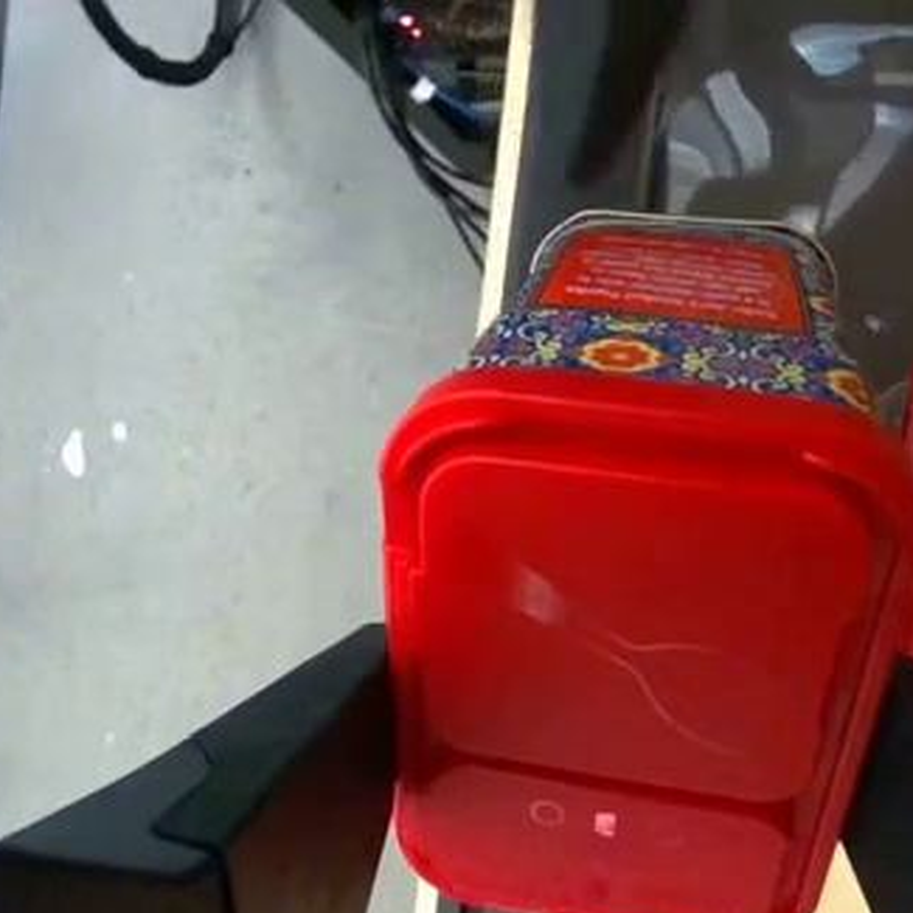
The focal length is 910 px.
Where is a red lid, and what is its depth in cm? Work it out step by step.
Pixel: (653, 532)
Opposite edges: (392, 627), (882, 688)
Span in pixels = √((882 - 392)² + (688 - 627)²) = 494 px
Physical span ≈ 4.6 cm
Distance = focal length × physical span / span in pixels = 910 × 4.6 / 494 = 8.5 cm
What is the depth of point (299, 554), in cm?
119.7
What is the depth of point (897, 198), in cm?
22.0
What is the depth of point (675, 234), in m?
0.12
